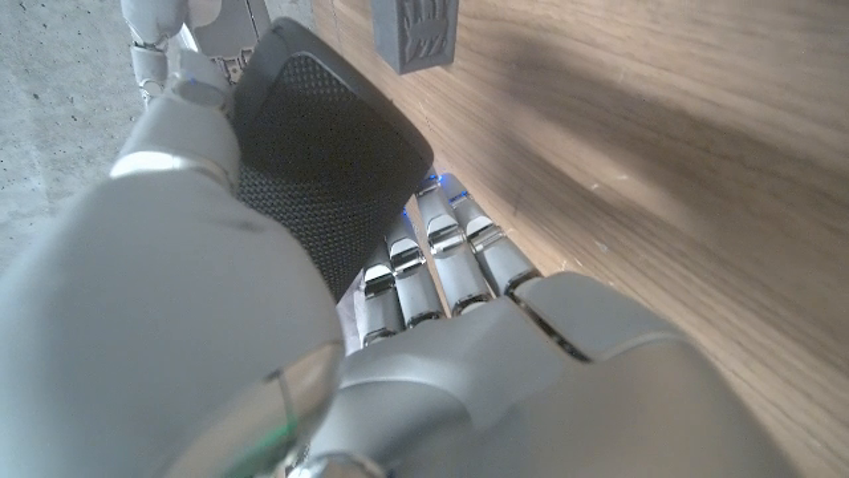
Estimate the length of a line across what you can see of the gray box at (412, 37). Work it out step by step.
Real size ~ 7.0 cm
Endpoints: (374, 37), (455, 37)
Size in the image = 455 - 374 = 81 px
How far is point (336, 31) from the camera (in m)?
0.576
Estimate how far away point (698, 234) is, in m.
0.136
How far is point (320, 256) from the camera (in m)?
0.118
